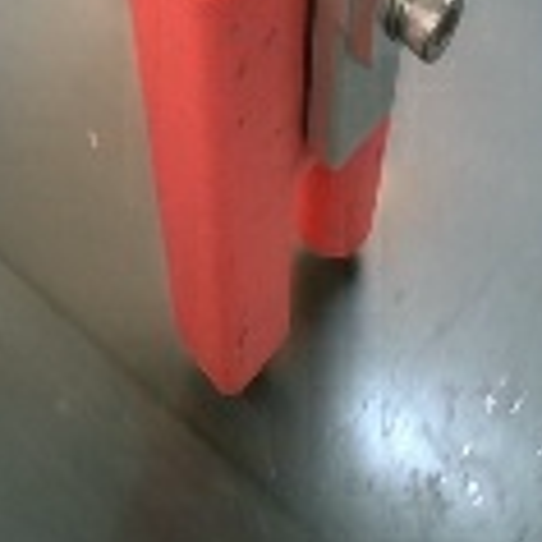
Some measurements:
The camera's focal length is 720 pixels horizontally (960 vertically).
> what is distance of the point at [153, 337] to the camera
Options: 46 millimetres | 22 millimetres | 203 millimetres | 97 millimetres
203 millimetres
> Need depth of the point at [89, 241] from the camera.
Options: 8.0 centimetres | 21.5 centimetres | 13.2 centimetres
21.5 centimetres
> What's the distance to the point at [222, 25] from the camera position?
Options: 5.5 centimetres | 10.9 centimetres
10.9 centimetres
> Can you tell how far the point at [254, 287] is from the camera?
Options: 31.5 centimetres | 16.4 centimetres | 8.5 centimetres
16.4 centimetres
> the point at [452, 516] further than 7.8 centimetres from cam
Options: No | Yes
Yes
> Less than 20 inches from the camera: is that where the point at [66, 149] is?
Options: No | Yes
Yes
